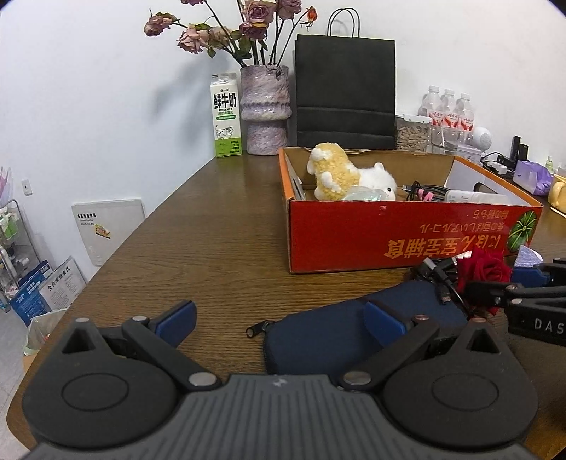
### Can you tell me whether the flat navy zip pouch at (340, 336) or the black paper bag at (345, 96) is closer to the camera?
flat navy zip pouch

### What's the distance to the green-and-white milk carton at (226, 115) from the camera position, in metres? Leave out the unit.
0.638

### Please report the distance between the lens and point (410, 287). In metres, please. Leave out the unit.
0.178

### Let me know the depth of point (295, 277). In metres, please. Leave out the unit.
0.240

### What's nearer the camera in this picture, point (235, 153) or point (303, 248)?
point (303, 248)

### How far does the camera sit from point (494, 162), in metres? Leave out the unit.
0.620

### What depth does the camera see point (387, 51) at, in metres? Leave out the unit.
0.500

